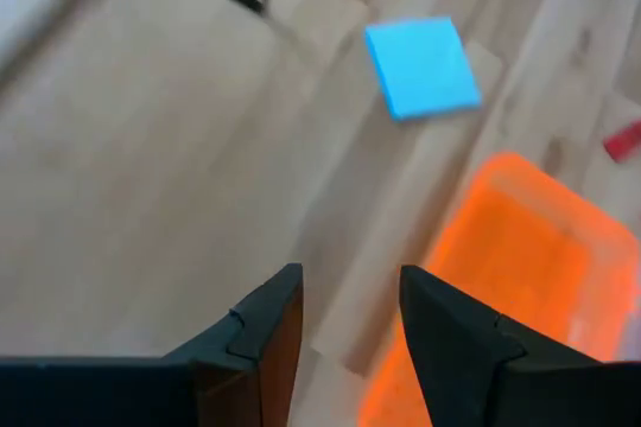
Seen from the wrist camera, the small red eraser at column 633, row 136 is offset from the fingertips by 26 cm to the right.
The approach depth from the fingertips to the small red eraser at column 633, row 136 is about 24 cm.
